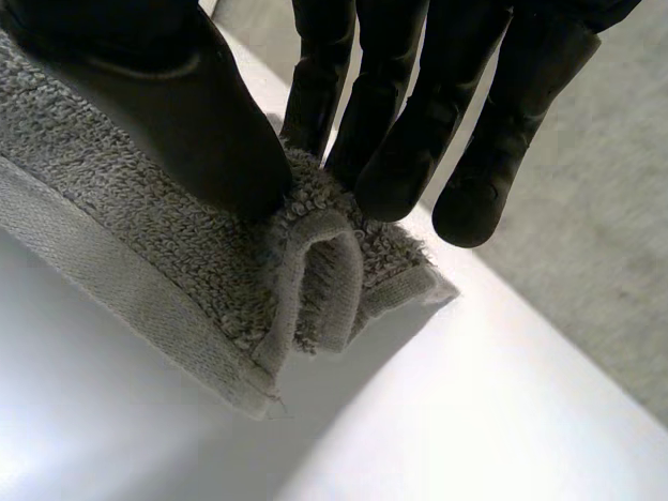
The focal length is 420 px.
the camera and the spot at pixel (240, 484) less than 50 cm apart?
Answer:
Yes.
